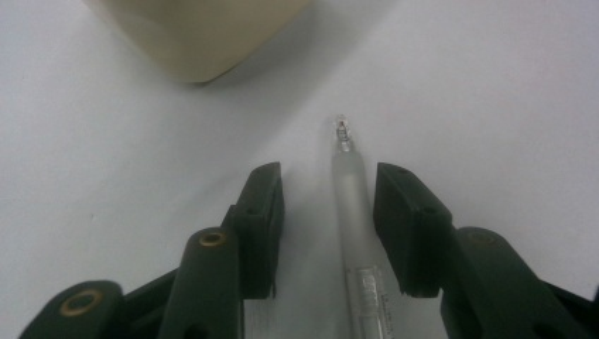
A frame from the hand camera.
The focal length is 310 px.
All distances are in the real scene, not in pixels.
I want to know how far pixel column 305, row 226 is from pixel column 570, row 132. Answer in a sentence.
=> I get 4.5 inches.
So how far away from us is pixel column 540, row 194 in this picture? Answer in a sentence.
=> Its depth is about 4.6 inches.
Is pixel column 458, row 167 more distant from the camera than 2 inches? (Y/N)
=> Y.
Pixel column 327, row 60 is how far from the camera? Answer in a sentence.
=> Its depth is about 5.1 inches.
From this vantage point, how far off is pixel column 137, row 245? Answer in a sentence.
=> The camera is 4.2 inches from pixel column 137, row 245.
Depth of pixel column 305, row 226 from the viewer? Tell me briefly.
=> Somewhere near 4.3 inches.
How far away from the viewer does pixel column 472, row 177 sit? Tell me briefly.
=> 4.6 inches.
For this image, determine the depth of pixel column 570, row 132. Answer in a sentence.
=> I'd say 4.9 inches.
